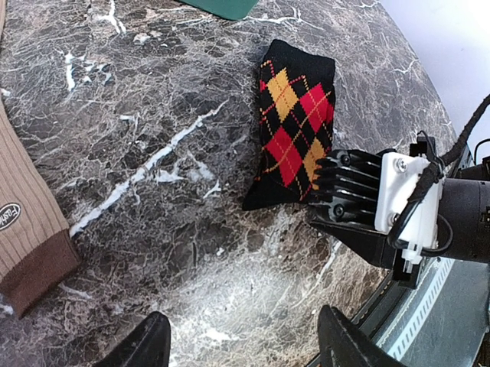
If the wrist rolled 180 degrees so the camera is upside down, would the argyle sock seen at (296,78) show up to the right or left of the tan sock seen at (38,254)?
Left
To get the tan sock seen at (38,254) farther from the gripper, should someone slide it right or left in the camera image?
Left
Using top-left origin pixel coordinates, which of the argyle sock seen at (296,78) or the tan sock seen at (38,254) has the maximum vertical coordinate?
The tan sock
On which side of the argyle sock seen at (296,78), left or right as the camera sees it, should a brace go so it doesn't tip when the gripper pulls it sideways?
Left
